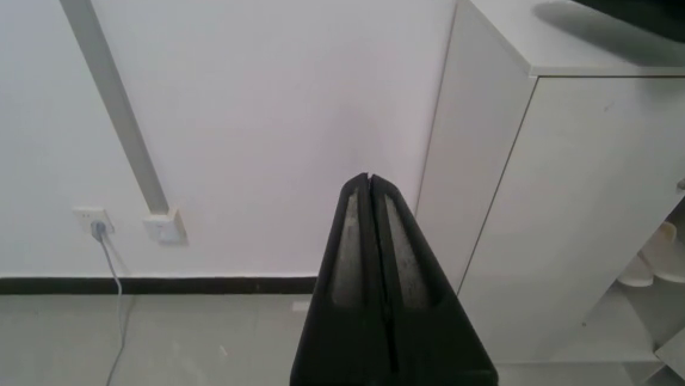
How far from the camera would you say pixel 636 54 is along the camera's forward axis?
0.387 m

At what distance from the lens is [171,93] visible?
2.144ft

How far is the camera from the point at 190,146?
720 mm

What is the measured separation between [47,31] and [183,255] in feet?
1.681

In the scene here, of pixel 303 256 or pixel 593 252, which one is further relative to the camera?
pixel 303 256

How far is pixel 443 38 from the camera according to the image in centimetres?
62.0

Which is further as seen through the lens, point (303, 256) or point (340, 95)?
point (303, 256)

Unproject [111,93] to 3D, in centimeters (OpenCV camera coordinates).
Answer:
(-38.4, -16.4, 63.7)

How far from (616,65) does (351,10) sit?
369mm

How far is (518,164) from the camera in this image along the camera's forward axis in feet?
1.437

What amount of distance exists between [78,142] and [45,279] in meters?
0.448

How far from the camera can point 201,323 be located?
938mm

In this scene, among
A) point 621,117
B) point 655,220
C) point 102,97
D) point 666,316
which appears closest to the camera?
point 621,117

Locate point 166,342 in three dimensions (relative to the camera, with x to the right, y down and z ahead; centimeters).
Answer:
(-42.2, 35.5, 90.3)

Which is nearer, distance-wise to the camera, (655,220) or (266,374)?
(655,220)

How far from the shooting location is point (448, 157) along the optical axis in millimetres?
625

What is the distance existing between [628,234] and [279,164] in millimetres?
572

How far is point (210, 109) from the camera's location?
2.218 ft

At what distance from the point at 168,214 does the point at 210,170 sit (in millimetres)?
147

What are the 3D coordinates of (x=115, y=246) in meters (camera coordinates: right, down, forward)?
(-0.525, 0.123, 0.876)

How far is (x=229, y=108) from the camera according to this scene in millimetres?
677

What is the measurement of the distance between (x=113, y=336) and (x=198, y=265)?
26.0 centimetres

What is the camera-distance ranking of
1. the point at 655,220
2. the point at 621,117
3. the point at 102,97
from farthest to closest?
the point at 102,97 > the point at 655,220 > the point at 621,117
